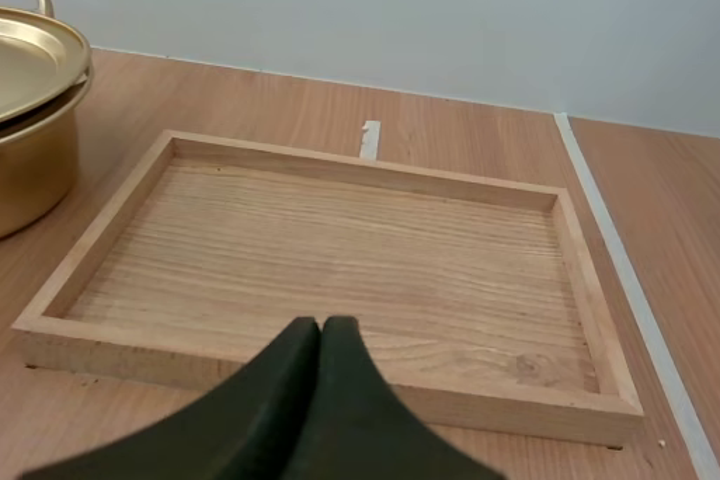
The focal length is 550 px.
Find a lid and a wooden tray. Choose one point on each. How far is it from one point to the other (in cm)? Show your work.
Lid: at (3, 61), depth ≈ 28.7 cm
Wooden tray: at (228, 237), depth ≈ 29.5 cm
Difference in the image plane ≈ 15.2 cm
Depth difference = 29.5 − 28.7 = 0.8 cm
Total distance = √(difference in the image plane² + depth difference²) = √(15.2² + 0.8²) = 15.2 cm
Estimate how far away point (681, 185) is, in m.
0.417
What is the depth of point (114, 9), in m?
0.450
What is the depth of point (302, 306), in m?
0.264
